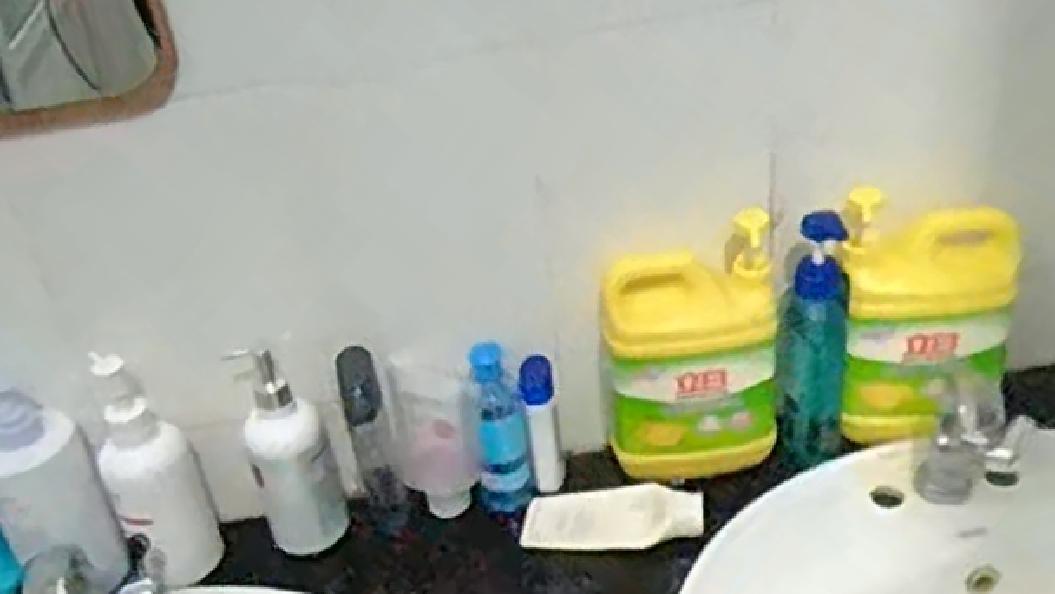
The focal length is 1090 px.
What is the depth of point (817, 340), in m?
0.902
